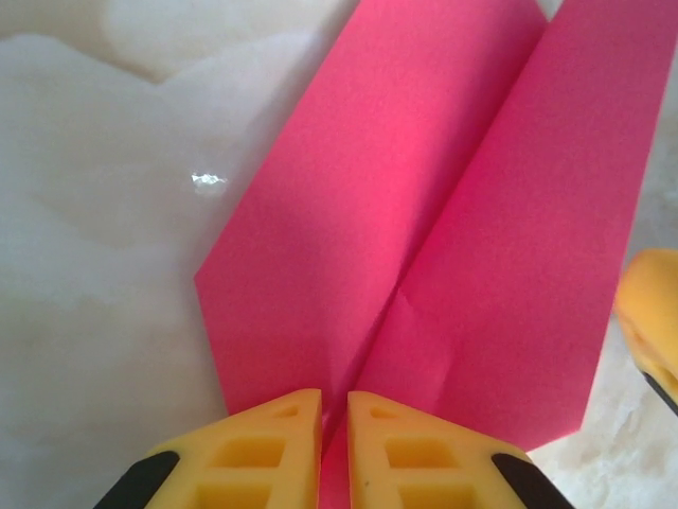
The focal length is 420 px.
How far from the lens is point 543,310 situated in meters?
0.10

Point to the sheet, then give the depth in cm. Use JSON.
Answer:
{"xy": [424, 233], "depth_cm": 10.2}

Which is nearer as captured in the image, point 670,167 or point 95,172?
point 95,172

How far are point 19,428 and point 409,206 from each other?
3.41 inches

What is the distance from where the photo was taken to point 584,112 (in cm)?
9.7

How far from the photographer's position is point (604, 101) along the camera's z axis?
9.6cm

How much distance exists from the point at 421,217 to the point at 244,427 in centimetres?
6.1

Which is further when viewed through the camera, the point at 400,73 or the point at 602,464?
the point at 602,464

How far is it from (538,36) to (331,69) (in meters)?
0.06

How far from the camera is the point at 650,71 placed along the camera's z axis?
0.10 metres

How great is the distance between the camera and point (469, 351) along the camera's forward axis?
10.2 cm

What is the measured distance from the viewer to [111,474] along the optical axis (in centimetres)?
7.9

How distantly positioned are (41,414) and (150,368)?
1.8 cm

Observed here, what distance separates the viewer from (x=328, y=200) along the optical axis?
0.09 meters

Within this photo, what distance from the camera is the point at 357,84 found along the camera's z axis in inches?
3.30

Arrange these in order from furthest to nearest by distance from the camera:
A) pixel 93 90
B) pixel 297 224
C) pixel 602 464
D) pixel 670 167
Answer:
pixel 602 464
pixel 670 167
pixel 297 224
pixel 93 90

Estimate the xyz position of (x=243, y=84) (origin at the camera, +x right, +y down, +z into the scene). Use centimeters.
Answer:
(-1.6, -3.1, 7.4)

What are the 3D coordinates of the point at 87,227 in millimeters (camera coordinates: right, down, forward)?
(-40, -5, 68)
